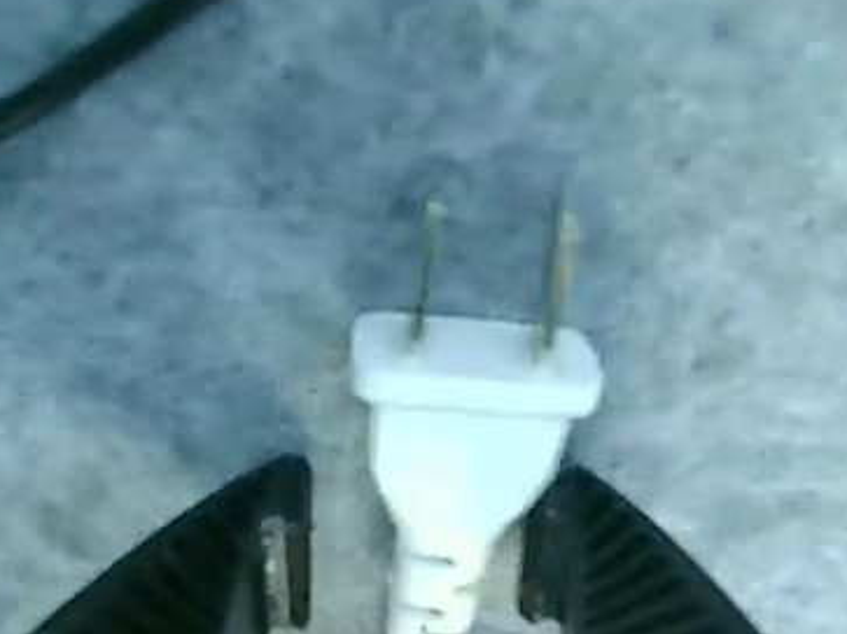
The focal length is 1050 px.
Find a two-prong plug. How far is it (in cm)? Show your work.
Position in the image: (465, 420)
Edge pixels: (370, 454), (569, 428)
Apparent size = sqrt((569 - 370)**2 + (454 - 428)**2) = 201 px
Real size ~ 2.0 cm
Distance = focal length * real size / apparent size = 1050 * 2.0 / 201 = 10.4 cm
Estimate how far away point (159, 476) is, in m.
0.12
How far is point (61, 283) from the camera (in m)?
0.11
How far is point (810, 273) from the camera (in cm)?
10.5
